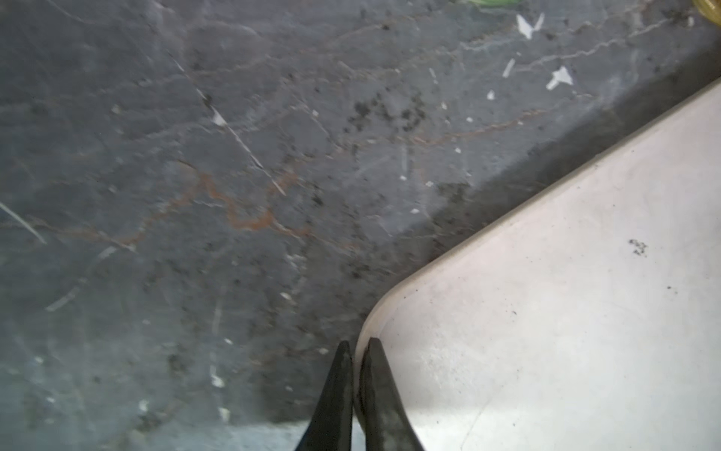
**In this picture, how far from the camera is the tray @ [546, 313]?
[a] 44 mm [b] 146 mm [c] 66 mm [d] 98 mm**
d

**how far away is the point at [464, 122] from the camera in this shot
[a] 30 mm [b] 99 mm [c] 181 mm [d] 55 mm**
b

**Distance from camera to the point at [480, 348]: does it exceed 200 mm?
[a] Yes [b] No**
b

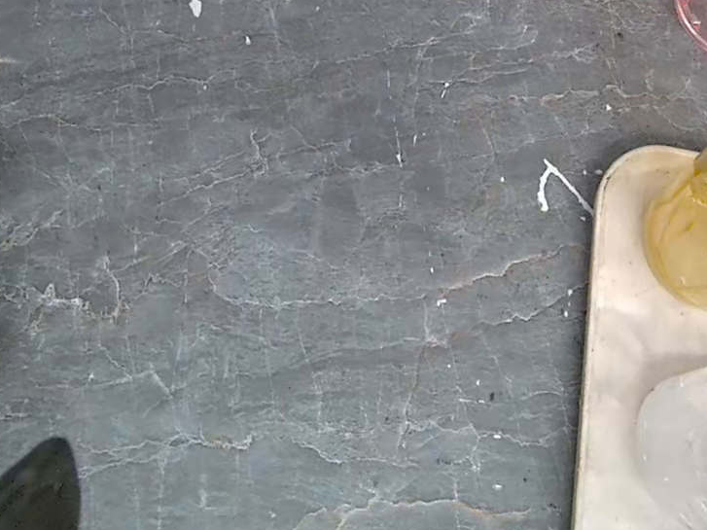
**In this picture, how far from the camera is the point at [128, 17]?
[a] 97 mm [b] 52 mm [c] 336 mm [d] 181 mm**
c

**how far away is the point at [493, 121] from the camera in this shot
[a] 68 mm [b] 328 mm [c] 150 mm**
b

**Distance from camera to the point at [585, 110]: does it exceed 510 mm?
[a] Yes [b] No**
b

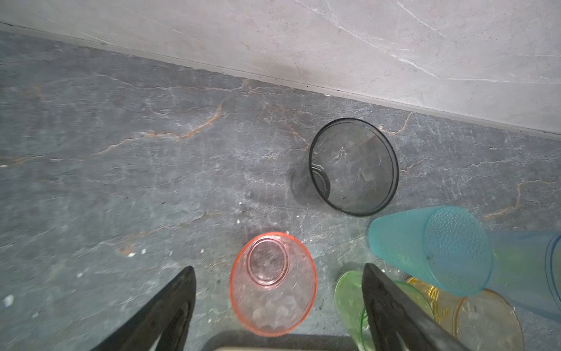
**In this picture, how far from the camera is the point at [344, 124]?
[a] 180 mm [b] 113 mm**
a

**how far away is the point at [209, 281] from the camera in this shot
[a] 1129 mm [b] 122 mm [c] 538 mm [d] 256 mm**
d

**Distance from camera to the point at [111, 125]: does it exceed 100 mm?
[a] Yes [b] No**
a

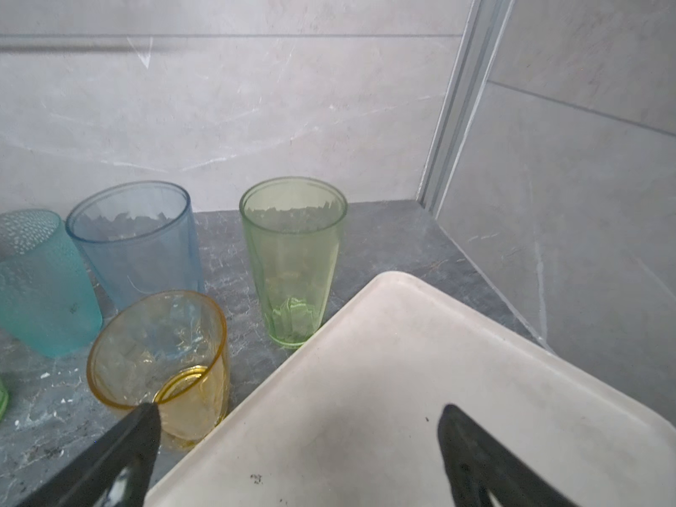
**In this picture, how far from the camera is the point at [107, 94]?
[a] 114 mm [b] 199 mm [c] 346 mm**
c

**how far away is the point at [34, 462] from the camera in this shot
[a] 362 mm [b] 182 mm**
b

**Distance from camera to the point at [126, 464]: does it exceed 30 mm?
[a] No [b] Yes**
b

